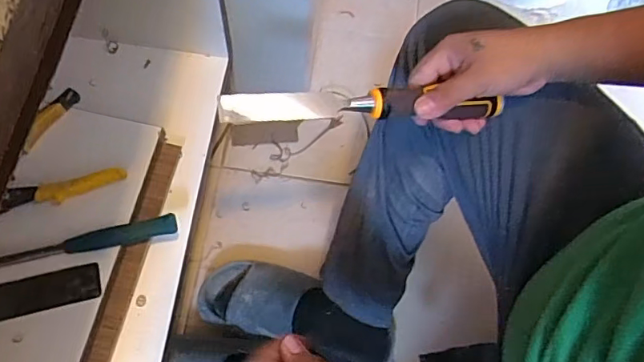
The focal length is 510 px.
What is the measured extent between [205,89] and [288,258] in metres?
0.290

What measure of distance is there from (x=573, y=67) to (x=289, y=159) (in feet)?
1.620

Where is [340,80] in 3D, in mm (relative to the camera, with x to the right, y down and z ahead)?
(32, -183, 942)

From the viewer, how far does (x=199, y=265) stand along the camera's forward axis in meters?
0.801

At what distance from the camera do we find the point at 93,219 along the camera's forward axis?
0.608 metres

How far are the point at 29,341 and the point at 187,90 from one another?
15.31 inches

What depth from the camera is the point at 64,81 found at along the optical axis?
716mm

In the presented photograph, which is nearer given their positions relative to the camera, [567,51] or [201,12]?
[567,51]

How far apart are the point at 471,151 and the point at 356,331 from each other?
0.281 metres

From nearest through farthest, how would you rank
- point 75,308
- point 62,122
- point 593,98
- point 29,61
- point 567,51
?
point 29,61, point 567,51, point 593,98, point 75,308, point 62,122

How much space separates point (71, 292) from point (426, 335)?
19.51 inches

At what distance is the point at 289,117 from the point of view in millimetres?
464

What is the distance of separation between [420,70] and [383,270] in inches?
10.90

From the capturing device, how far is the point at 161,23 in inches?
27.36

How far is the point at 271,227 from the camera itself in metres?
0.831

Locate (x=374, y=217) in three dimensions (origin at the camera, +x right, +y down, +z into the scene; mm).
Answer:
(66, 46, 654)

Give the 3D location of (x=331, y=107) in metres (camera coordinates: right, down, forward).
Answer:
(0.008, -0.067, 0.474)

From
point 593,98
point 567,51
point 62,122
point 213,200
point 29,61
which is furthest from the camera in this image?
point 213,200

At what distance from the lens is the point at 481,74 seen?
458 millimetres

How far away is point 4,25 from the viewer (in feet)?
0.597

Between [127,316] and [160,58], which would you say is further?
[160,58]

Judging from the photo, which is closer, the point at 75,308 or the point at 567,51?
the point at 567,51

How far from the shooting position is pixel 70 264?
0.595 m
